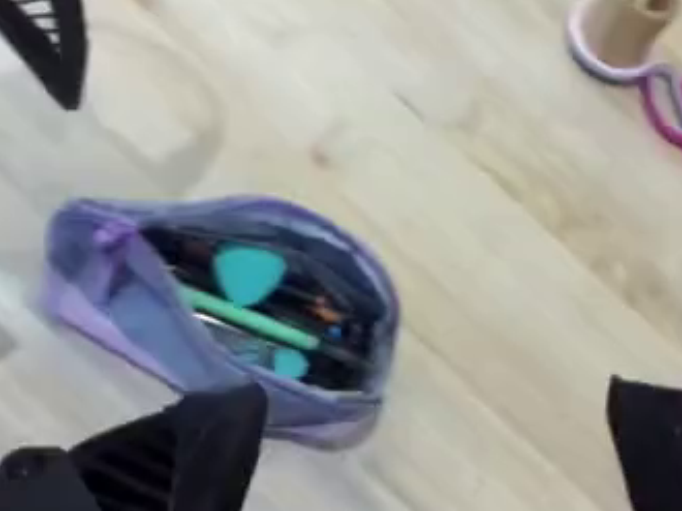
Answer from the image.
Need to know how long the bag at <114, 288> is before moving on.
20.5cm.
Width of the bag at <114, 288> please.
13.0cm.
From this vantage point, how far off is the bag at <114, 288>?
43.3cm.
